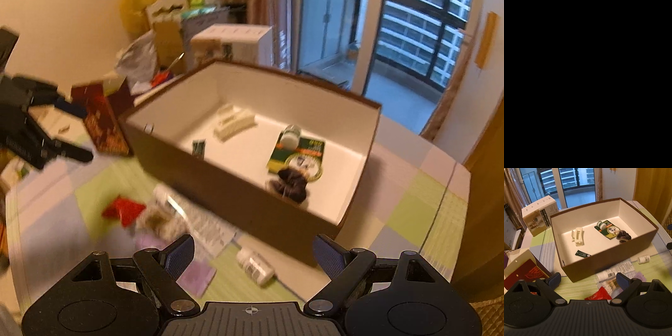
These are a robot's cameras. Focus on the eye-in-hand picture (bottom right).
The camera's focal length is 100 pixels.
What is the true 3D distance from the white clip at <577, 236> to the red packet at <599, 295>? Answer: 0.263 meters
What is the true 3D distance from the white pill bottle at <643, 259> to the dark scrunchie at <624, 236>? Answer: 0.121 meters
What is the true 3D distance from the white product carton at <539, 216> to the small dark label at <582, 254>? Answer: 0.290 meters
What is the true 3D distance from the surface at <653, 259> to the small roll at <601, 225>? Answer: 0.283 meters
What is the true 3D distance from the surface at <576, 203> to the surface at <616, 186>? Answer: 1.497 meters
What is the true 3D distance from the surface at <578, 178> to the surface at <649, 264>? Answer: 3.034 meters
